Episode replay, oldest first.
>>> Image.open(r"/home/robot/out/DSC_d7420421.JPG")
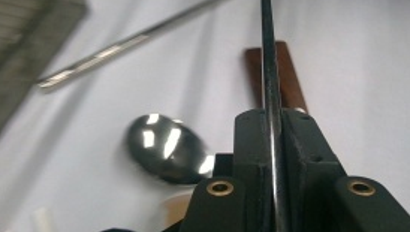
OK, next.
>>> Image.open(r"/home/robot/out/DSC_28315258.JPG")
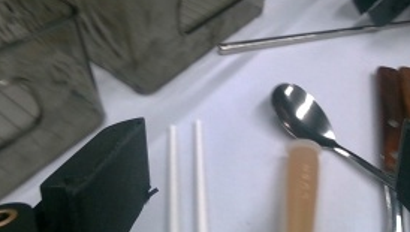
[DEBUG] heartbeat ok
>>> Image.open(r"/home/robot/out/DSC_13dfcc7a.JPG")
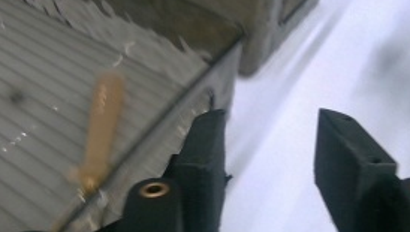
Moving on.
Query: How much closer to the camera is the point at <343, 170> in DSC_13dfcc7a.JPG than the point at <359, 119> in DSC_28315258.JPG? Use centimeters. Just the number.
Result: 14.1
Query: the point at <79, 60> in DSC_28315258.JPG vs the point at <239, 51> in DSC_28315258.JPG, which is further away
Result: point at <239, 51> in DSC_28315258.JPG
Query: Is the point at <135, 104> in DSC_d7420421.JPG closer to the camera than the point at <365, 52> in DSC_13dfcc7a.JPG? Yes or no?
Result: Yes
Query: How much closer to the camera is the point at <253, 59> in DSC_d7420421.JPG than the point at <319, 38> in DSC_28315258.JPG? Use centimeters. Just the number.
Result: 6.2
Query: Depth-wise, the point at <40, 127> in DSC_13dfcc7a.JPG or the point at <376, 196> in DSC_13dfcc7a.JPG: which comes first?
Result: point at <376, 196> in DSC_13dfcc7a.JPG
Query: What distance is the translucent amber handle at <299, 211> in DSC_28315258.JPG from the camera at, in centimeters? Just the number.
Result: 15.9
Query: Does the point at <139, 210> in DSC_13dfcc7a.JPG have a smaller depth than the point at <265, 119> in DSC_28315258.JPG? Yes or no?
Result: Yes
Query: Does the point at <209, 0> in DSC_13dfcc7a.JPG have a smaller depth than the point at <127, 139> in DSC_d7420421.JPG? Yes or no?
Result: No
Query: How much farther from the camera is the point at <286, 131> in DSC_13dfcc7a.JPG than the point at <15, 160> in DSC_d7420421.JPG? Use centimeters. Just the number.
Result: 5.0
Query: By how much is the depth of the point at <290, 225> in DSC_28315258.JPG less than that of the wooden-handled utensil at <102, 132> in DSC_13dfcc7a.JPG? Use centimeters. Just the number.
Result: 6.2
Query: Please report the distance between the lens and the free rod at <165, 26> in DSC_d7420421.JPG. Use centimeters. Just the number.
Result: 24.1
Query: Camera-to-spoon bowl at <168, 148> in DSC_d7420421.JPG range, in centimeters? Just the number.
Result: 17.2
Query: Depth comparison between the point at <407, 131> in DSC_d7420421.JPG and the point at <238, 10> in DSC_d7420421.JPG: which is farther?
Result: point at <238, 10> in DSC_d7420421.JPG
